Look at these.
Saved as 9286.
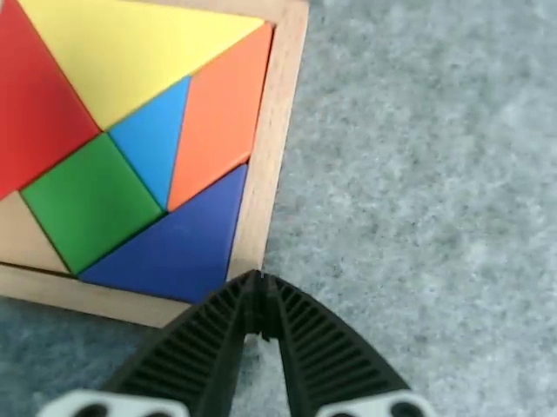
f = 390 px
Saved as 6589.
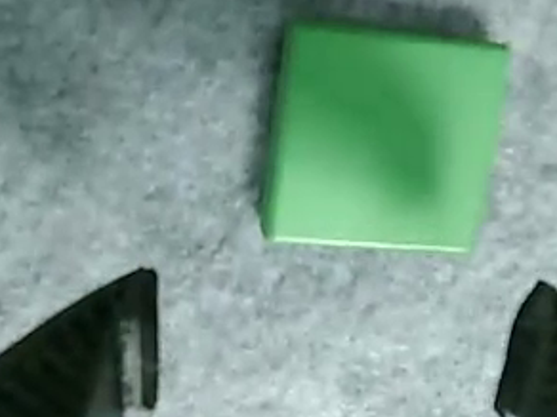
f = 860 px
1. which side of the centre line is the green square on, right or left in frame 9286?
left
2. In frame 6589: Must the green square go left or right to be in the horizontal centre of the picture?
left
